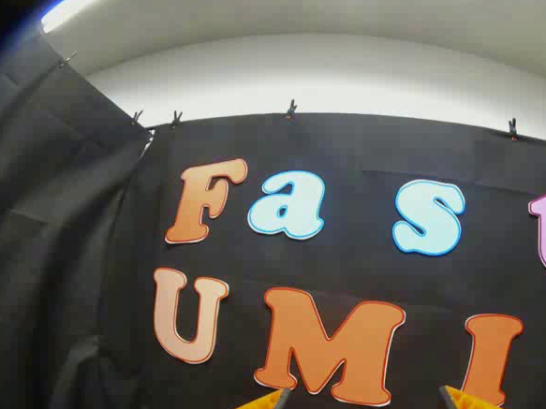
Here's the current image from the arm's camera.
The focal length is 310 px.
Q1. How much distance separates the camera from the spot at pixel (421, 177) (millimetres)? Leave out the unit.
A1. 801

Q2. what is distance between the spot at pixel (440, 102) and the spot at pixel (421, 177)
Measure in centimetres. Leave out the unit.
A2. 75.7

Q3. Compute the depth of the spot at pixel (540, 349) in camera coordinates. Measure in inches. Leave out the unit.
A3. 18.0

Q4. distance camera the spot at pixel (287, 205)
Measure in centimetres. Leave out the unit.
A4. 90.0

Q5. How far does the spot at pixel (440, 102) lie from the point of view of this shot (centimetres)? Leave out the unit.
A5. 125.7

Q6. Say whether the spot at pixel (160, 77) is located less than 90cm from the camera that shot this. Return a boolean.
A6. False

